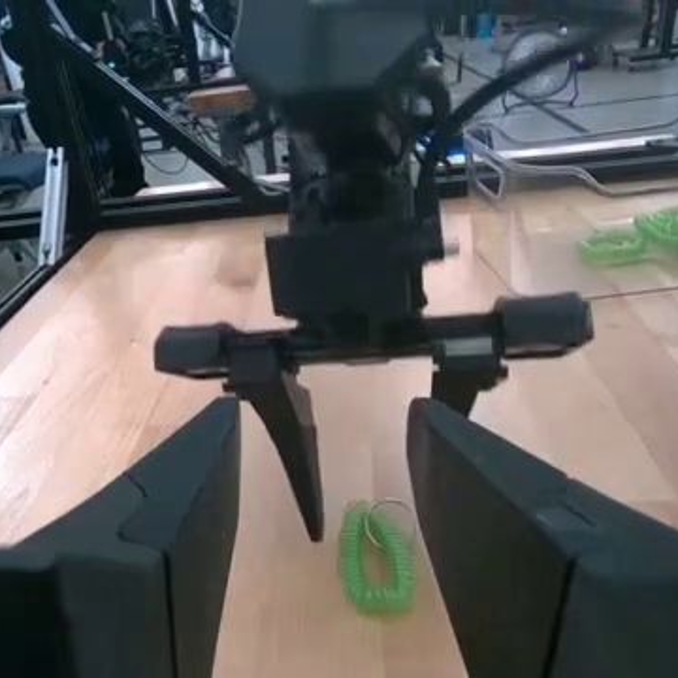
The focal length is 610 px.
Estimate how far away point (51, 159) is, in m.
0.744
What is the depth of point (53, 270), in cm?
69.8
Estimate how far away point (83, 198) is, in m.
0.775
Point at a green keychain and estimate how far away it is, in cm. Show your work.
Position in the image: (375, 552)
Edges: (339, 558), (413, 558)
Span in the image = 413 - 339 = 74 px
True span ≈ 3.3 cm
Depth = focal length · true span / span in the image = 610 · 3.3 / 74 = 27.2 cm
